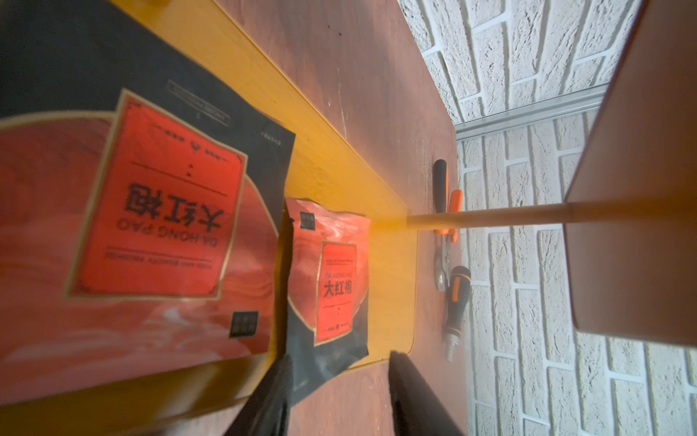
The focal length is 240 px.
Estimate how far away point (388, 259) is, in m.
0.210
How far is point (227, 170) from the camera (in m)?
0.089
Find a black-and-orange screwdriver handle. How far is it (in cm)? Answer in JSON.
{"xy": [461, 282], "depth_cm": 41.3}
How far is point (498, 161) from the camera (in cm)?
58.9
